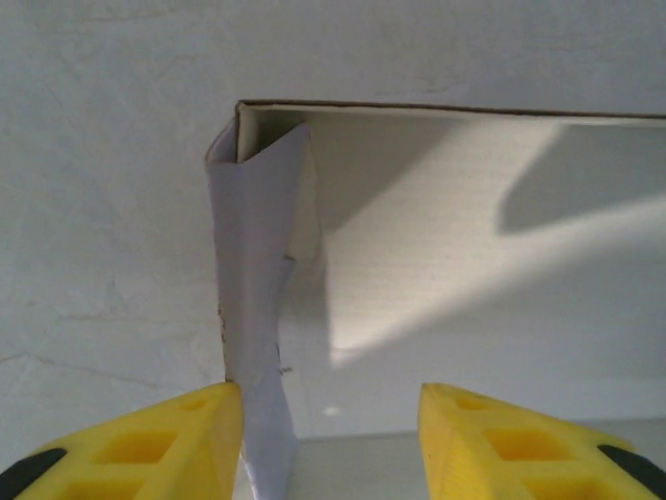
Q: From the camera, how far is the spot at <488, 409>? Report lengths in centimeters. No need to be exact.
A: 8 centimeters
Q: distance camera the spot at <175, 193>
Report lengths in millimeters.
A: 141 millimeters
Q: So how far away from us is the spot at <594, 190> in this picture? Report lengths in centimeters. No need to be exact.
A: 17 centimeters
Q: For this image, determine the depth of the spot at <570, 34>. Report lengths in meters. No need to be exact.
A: 0.16 meters
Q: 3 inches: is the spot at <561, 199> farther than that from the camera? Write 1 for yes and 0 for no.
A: 1
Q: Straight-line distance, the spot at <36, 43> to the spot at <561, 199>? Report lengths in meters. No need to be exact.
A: 0.19 meters
